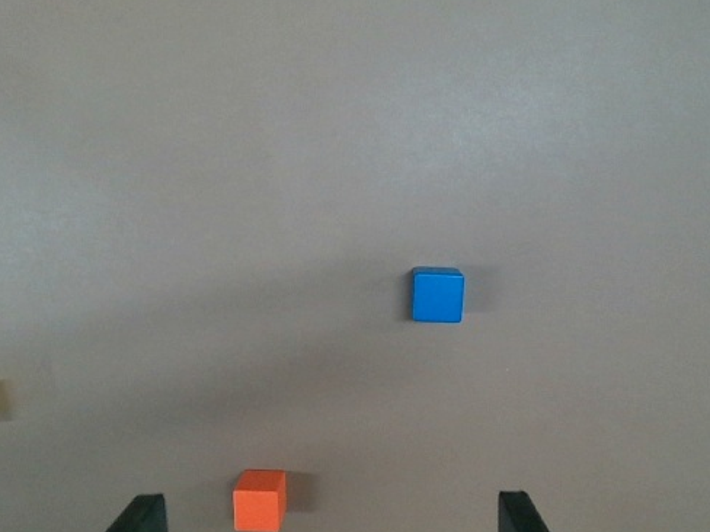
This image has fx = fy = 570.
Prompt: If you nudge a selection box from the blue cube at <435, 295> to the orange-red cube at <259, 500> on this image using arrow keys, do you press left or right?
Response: Left.

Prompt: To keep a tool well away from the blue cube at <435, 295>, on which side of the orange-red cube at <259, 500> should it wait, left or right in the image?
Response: Left.

